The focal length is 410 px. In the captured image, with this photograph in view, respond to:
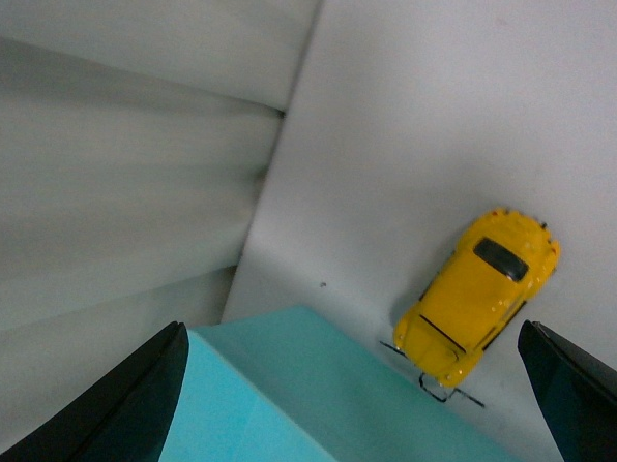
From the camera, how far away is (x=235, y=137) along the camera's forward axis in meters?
0.273

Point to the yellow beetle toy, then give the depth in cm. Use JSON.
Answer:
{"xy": [478, 291], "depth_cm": 20.1}

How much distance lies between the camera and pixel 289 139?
0.302m

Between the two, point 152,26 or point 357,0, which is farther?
point 357,0

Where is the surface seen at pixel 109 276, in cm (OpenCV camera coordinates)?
(-11.2, 2.6, 23.1)

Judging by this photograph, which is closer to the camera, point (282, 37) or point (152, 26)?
point (152, 26)

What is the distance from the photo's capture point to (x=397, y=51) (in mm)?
255

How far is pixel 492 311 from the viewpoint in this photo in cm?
19.8

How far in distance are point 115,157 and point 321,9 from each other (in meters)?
0.171

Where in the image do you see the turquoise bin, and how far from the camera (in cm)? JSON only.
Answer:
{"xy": [311, 407], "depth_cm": 19.7}

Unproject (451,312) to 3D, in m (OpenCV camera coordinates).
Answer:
(0.072, 0.041, 0.208)

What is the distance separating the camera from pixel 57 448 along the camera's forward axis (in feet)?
0.200

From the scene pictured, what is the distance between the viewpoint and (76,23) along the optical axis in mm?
143

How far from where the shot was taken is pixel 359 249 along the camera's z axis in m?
0.279

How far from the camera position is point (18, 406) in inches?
8.87

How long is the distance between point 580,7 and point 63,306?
0.991ft

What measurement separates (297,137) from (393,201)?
0.085m

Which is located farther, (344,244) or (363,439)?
(344,244)

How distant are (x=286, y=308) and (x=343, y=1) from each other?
20.8cm
